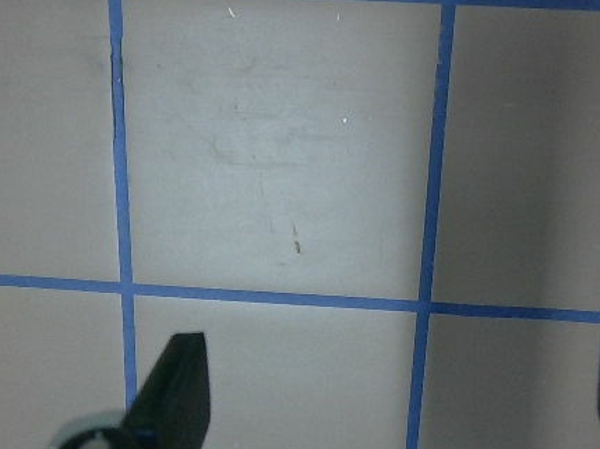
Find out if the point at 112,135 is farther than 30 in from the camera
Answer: Nope
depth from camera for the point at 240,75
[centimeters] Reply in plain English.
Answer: The depth of the point at 240,75 is 48.0 cm.
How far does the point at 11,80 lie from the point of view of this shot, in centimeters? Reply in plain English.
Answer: The camera is separated from the point at 11,80 by 50.4 cm.
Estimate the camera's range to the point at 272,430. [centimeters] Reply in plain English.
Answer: The point at 272,430 sits 57.5 cm from the camera.
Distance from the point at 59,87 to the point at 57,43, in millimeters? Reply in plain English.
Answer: The distance separating the point at 57,43 and the point at 59,87 is roughly 32 mm.
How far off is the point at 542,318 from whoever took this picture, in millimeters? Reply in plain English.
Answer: The camera sees the point at 542,318 at a depth of 511 mm.
